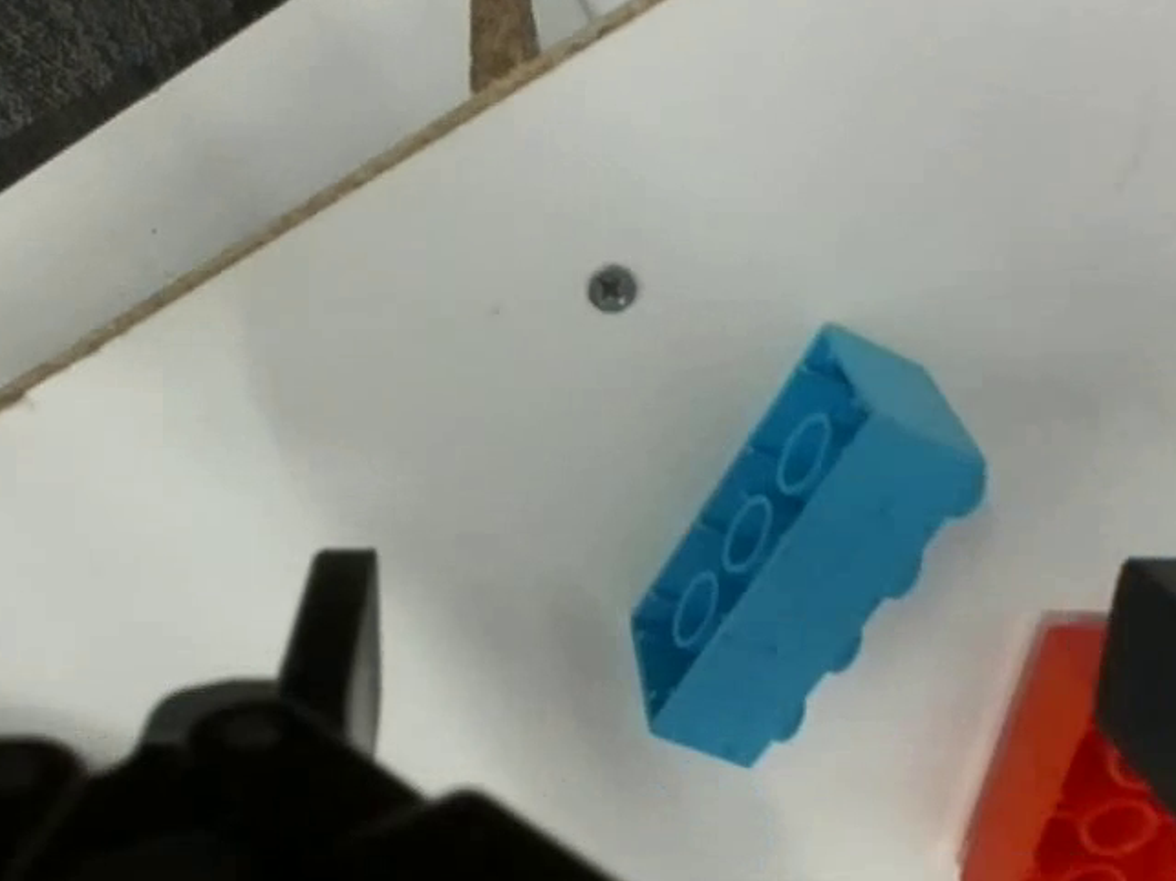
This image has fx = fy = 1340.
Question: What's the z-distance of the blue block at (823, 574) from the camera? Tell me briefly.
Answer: 7.8 in from the camera.

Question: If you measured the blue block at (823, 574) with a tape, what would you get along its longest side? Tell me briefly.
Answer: 2.7 in or so.

